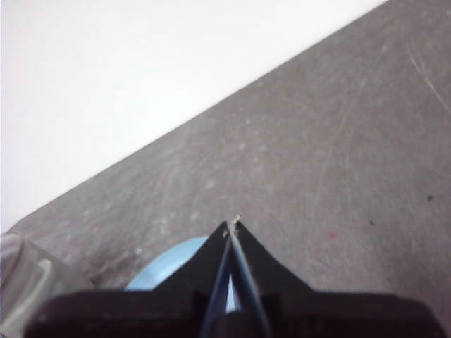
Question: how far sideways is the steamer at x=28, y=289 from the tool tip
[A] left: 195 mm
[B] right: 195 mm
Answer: [A]

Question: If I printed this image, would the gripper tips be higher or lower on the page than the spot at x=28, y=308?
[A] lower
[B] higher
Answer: [B]

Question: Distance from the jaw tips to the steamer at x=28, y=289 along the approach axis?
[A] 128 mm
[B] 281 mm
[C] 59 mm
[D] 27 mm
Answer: [A]

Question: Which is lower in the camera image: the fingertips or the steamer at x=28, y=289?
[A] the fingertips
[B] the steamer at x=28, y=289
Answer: [B]

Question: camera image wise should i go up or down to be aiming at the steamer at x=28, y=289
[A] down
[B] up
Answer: [A]

